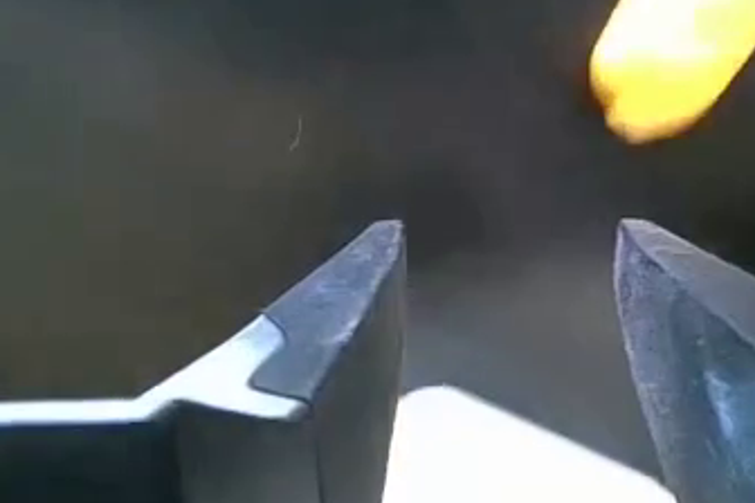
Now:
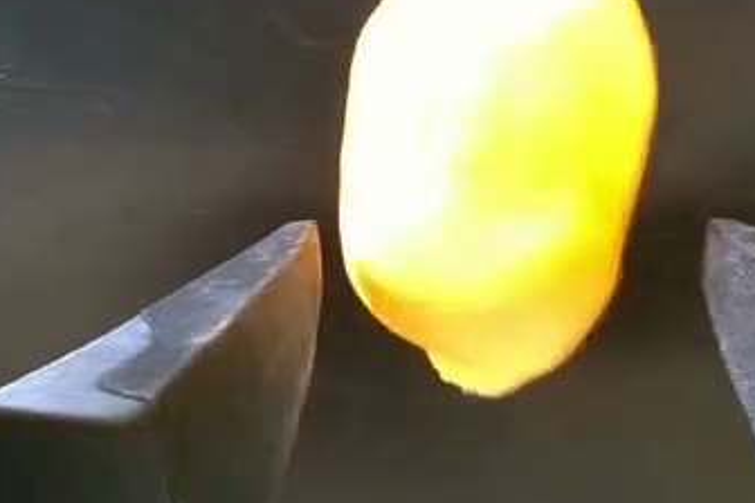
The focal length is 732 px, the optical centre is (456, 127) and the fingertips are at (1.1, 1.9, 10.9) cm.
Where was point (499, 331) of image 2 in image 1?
[658, 88]
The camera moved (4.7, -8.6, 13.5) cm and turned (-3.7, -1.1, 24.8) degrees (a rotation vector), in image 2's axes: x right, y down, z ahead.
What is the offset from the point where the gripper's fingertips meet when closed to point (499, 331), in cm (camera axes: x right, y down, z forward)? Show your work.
In image 1: (658, 88)
Lens distortion: small
With the camera's turn undone = (658, 88) rotated by (3.7, 1.1, -24.8) degrees = (629, -44)
Disparity in y = -44 - 331 = -375 px
Pixels from centre = -44 - 127 = -171 px
Depth = (focal length * move down - pixels from centre * move ahead) / disparity = (732 * (-8.6) - (-171) * 13.5) / (-375) = (-6295.2 - (-2308.5)) / (-375) = -3986.7 / (-375) = 10.6 cm
Right of the camera = (x - centre x) * depth / focal length = (499 - 456) * 10.6 / 732 = 0.6 cm
Down from the camera = (y - centre y) * depth / focal length = (331 - 127) * 10.6 / 732 = 3.0 cm
Offset = (right, down, depth) - fingertips = (0.6, 3.0, 10.6) - (1.1, 1.9, 10.9) = (-0.5, 1.1, -0.3) cm
Between the fingers? yes
